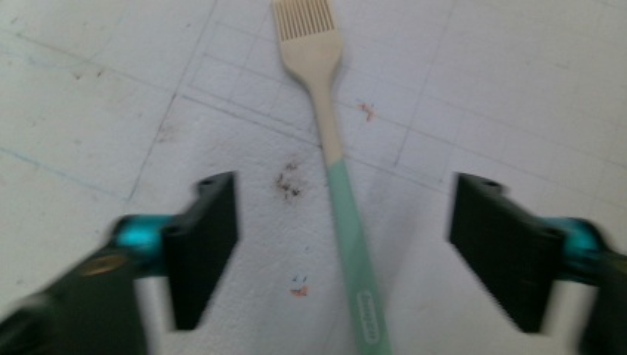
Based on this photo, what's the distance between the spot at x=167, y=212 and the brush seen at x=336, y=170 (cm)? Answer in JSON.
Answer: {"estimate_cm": 9.1}
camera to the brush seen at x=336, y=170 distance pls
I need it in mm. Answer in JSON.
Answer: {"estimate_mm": 165}
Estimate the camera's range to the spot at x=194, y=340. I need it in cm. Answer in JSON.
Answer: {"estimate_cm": 16.1}
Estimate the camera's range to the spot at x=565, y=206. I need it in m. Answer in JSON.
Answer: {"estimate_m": 0.156}
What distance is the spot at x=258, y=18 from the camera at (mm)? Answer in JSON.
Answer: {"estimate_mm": 177}
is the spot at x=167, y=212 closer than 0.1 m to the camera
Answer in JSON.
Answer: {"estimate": false}
